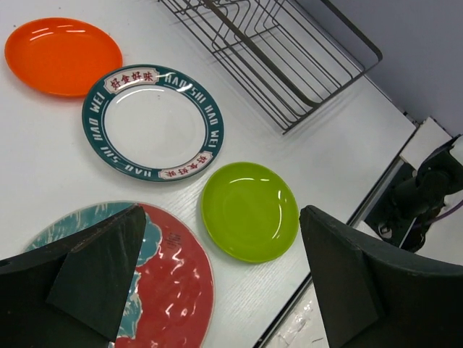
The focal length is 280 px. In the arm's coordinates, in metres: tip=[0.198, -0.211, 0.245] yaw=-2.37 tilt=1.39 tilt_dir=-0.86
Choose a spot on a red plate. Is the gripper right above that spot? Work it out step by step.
Red plate: pixel (166, 282)
Going straight down, the gripper lands at: (171, 276)
Error right in the image ≈ -0.004 m
Error up in the image ≈ -0.006 m
Image right, in the arm's axes = (cos(yaw), sin(yaw)) = (cos(-2.37), sin(-2.37)) = (-0.717, -0.697)
Image up, in the arm's axes = (-sin(yaw), cos(yaw)) = (0.697, -0.717)
Move = error right · image right + error up · image up = -0.004 · (-0.717, -0.697) + (-0.006) · (0.697, -0.717) = (-0.001, 0.007) m
Goal = tip + move = (0.198, -0.211) + (-0.001, 0.007) = (0.197, -0.204) m
Length of the move = √((-0.001)² + 0.007²) = 0.007 m
Lined up (within 0.02 m)? 0.007 < 0.02, so yes
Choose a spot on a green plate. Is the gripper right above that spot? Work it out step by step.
Green plate: pixel (249, 210)
Going straight down, the gripper lands at: (171, 276)
Error right in the image ≈ 0.105 m
Error up in the image ≈ 0.098 m
Image right, in the arm's axes = (cos(yaw), sin(yaw)) = (cos(-2.37), sin(-2.37)) = (-0.717, -0.697)
Image up, in the arm's axes = (-sin(yaw), cos(yaw)) = (0.697, -0.717)
Move = error right · image right + error up · image up = 0.105 · (-0.717, -0.697) + 0.098 · (0.697, -0.717) = (-0.007, -0.143) m
Goal = tip + move = (0.198, -0.211) + (-0.007, -0.143) = (0.191, -0.354) m
Length of the move = √((-0.007)² + (-0.143)²) = 0.143 m
Lined up (within 0.02 m)? 0.143 ≥ 0.02, so no
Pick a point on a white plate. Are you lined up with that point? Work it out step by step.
White plate: pixel (153, 122)
Going straight down, the gripper lands at: (171, 276)
Error right in the image ≈ -0.049 m
Error up in the image ≈ 0.218 m
Image right, in the arm's axes = (cos(yaw), sin(yaw)) = (cos(-2.37), sin(-2.37)) = (-0.717, -0.697)
Image up, in the arm's axes = (-sin(yaw), cos(yaw)) = (0.697, -0.717)
Move = error right · image right + error up · image up = -0.049 · (-0.717, -0.697) + 0.218 · (0.697, -0.717) = (0.187, -0.122) m
Goal = tip + move = (0.198, -0.211) + (0.187, -0.122) = (0.385, -0.333) m
Length of the move = √(0.187² + (-0.122)²) = 0.223 m
Lined up (within 0.02 m)? 0.223 ≥ 0.02, so no
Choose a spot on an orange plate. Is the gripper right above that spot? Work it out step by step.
Orange plate: pixel (61, 54)
Going straight down, the gripper lands at: (171, 276)
Error right in the image ≈ -0.196 m
Error up in the image ≈ 0.306 m
Image right, in the arm's axes = (cos(yaw), sin(yaw)) = (cos(-2.37), sin(-2.37)) = (-0.717, -0.697)
Image up, in the arm's axes = (-sin(yaw), cos(yaw)) = (0.697, -0.717)
Move = error right · image right + error up · image up = -0.196 · (-0.717, -0.697) + 0.306 · (0.697, -0.717) = (0.354, -0.083) m
Goal = tip + move = (0.198, -0.211) + (0.354, -0.083) = (0.552, -0.294) m
Length of the move = √(0.354² + (-0.083)²) = 0.364 m
Lined up (within 0.02 m)? 0.364 ≥ 0.02, so no
